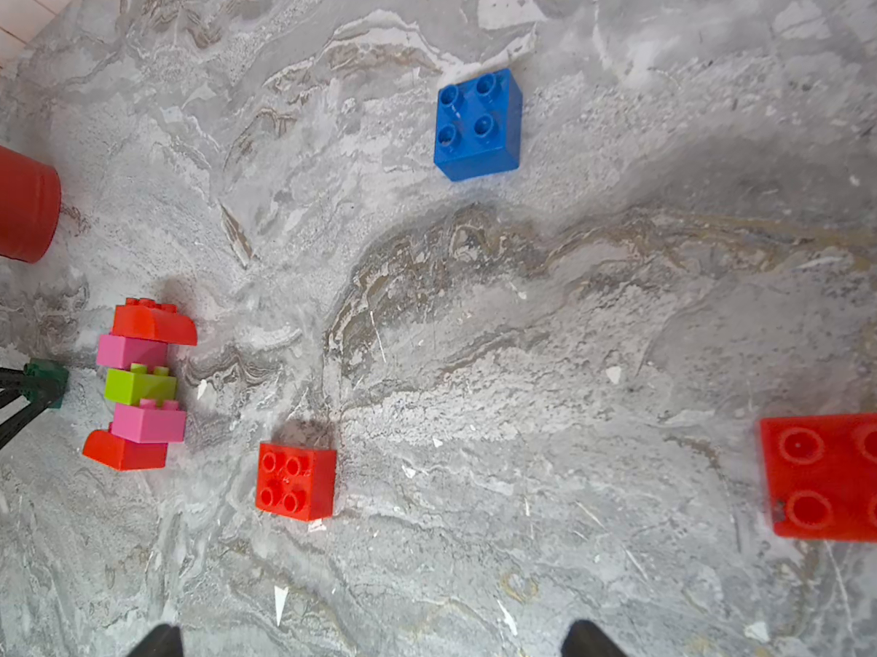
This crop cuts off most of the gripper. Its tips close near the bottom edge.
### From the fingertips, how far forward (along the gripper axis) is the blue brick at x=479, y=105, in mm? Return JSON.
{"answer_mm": 169}

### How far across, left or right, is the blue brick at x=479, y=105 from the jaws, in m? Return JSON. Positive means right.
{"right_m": 0.041}

